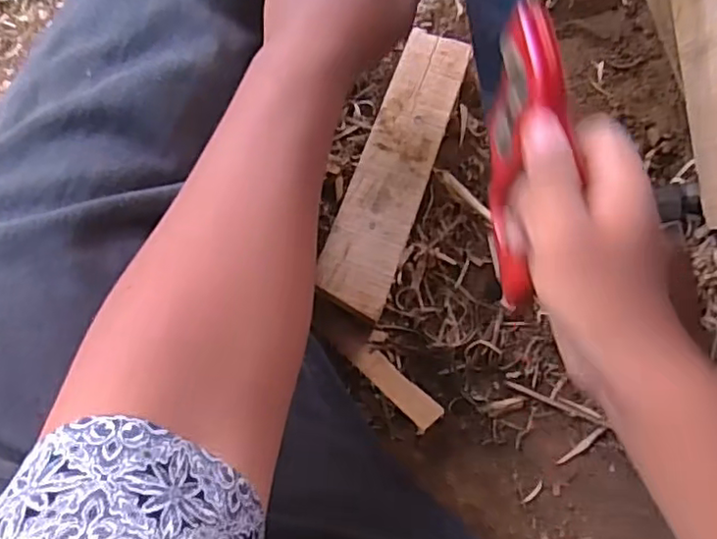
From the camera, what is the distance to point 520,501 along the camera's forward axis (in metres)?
0.496

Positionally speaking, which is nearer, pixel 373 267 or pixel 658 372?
pixel 658 372

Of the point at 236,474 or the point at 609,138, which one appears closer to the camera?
the point at 236,474

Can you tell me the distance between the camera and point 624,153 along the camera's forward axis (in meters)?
0.311

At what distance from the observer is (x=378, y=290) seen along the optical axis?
46.2cm

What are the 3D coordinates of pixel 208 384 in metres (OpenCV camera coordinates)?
(-0.058, 0.045, 0.246)

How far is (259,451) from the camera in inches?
10.26

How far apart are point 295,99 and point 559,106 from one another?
0.135 metres

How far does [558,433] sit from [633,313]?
263 mm

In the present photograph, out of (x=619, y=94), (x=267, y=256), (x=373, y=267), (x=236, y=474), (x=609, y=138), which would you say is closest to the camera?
(x=236, y=474)

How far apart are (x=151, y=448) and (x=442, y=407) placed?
11.57 inches

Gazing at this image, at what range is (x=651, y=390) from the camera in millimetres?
261

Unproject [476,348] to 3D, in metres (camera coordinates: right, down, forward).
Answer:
(0.095, 0.063, 0.501)

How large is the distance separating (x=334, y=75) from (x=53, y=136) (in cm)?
14.3

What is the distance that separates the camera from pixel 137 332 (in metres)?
0.247

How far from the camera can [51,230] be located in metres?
0.287

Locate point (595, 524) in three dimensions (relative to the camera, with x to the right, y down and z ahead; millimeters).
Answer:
(192, 206, 497)

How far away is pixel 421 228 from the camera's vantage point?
50.9 centimetres

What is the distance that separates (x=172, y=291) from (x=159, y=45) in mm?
177

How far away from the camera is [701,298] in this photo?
1.673 feet

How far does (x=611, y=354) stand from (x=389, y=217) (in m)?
0.236

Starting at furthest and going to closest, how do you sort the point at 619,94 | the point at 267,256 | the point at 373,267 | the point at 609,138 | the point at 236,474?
the point at 619,94, the point at 373,267, the point at 609,138, the point at 267,256, the point at 236,474

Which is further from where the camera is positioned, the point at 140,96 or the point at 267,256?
the point at 140,96
